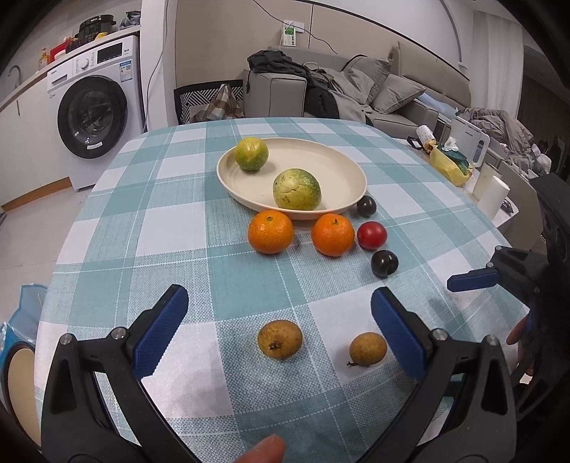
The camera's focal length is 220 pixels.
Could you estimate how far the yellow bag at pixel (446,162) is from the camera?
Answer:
Depth: 54.7 cm.
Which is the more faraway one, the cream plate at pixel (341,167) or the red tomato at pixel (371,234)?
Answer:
The cream plate lies farther out.
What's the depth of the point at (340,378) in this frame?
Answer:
The depth is 12.1 cm.
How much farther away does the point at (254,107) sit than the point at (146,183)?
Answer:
Roughly 88.9 cm farther from the camera.
